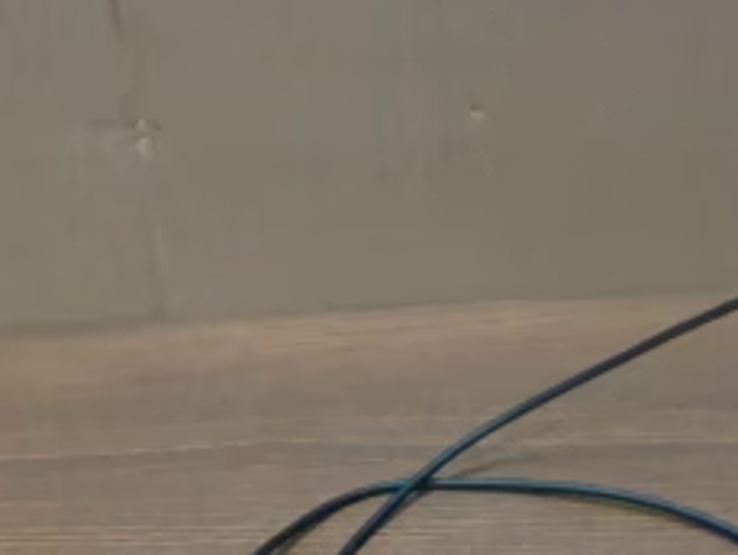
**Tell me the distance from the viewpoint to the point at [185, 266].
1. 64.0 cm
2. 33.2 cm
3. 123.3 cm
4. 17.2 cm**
1

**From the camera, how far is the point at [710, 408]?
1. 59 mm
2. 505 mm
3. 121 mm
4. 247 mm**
2

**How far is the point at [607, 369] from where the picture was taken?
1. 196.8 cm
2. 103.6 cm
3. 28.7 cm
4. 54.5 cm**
4

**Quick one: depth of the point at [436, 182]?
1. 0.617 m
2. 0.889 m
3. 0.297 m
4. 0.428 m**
1

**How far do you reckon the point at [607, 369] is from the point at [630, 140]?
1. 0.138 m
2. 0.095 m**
1

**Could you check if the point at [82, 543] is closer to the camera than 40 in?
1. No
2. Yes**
2

